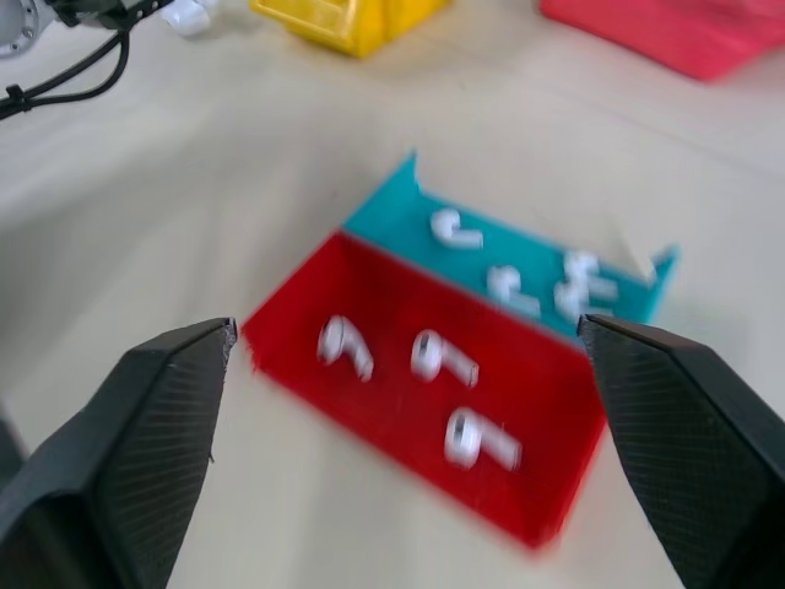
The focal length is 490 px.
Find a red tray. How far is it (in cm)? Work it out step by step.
Location: (410, 417)
Endpoints: (385, 453), (482, 304)
Size in the image = √((482 − 385)² + (453 − 304)²) = 178 px
Actual size ≈ 7.9 cm
Distance from the camera = focal length × actual size ÷ size in the image = 490 × 7.9 ÷ 178 = 21.7 cm
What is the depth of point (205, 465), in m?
0.084
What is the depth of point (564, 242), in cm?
27.6
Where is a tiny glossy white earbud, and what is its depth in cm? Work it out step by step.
Location: (470, 432)
Endpoints: (446, 428), (517, 464)
Size in the image = √((517 − 446)² + (464 − 428)²) = 80 px
Actual size ≈ 3.2 cm
Distance from the camera = focal length × actual size ÷ size in the image = 490 × 3.2 ÷ 80 = 19.6 cm
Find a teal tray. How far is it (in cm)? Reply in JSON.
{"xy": [394, 220], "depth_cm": 28.9}
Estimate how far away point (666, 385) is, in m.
0.073
